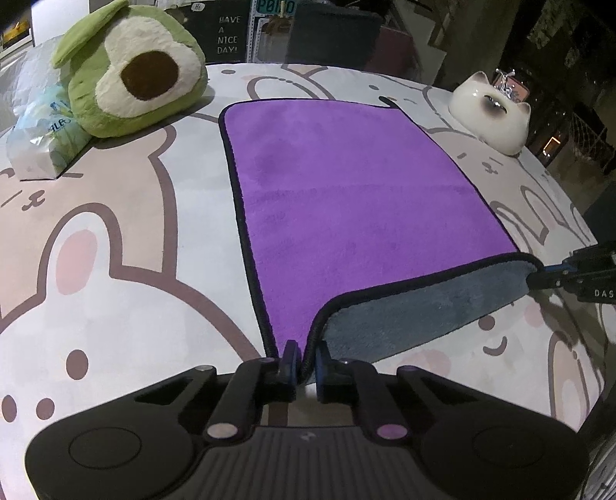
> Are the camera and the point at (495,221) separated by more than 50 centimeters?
No
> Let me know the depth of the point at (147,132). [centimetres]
The camera is 26.8 centimeters from the point at (147,132).
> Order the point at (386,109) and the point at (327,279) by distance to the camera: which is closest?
I'd say the point at (327,279).
